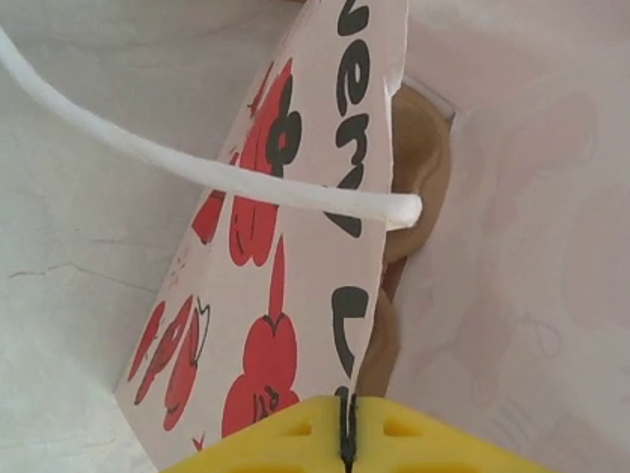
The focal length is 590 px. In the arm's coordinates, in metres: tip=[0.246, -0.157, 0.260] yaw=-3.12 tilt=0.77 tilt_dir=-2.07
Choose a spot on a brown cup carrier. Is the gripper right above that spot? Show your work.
Brown cup carrier: pixel (421, 130)
Spot straight below the gripper: (274, 405)
Gap right in the picture ≈ 0.134 m
Gap up in the picture ≈ 0.123 m
Picture right, in the arm's axes = (cos(yaw), sin(yaw)) = (cos(-3.12), sin(-3.12)) = (-1.000, -0.022)
Picture up, in the arm's axes = (-sin(yaw), cos(yaw)) = (0.022, -1.000)
Move = gap right * picture right + gap up * picture up = 0.134 * (-1.000, -0.022) + 0.123 * (0.022, -1.000) = (-0.131, -0.126) m
New position = tip + move = (0.246, -0.157) + (-0.131, -0.126) = (0.115, -0.283) m
Length of the move = sqrt((-0.131)^2 + (-0.126)^2) = 0.182 m
Lined up (within 0.02 m)? 0.182 >= 0.02, so no
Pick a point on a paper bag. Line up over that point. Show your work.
Paper bag: pixel (259, 323)
Spot straight below the gripper: (274, 405)
Gap right in the picture ≈ -0.003 m
Gap up in the picture ≈ 0.018 m
Picture right, in the arm's axes = (cos(yaw), sin(yaw)) = (cos(-3.12), sin(-3.12)) = (-1.000, -0.022)
Picture up, in the arm's axes = (-sin(yaw), cos(yaw)) = (0.022, -1.000)
Move = gap right * picture right + gap up * picture up = -0.003 * (-1.000, -0.022) + 0.018 * (0.022, -1.000) = (0.003, -0.018) m
New position = tip + move = (0.246, -0.157) + (0.003, -0.018) = (0.249, -0.175) m
Length of the move = sqrt(0.003^2 + (-0.018)^2) = 0.018 m
Lined up already (within 0.02 m)? 0.018 < 0.02, so yes
